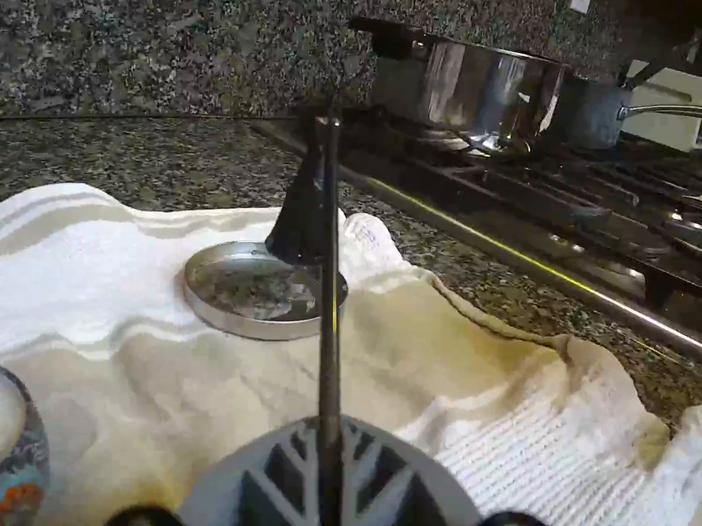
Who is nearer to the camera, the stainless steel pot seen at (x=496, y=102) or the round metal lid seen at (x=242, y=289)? the round metal lid
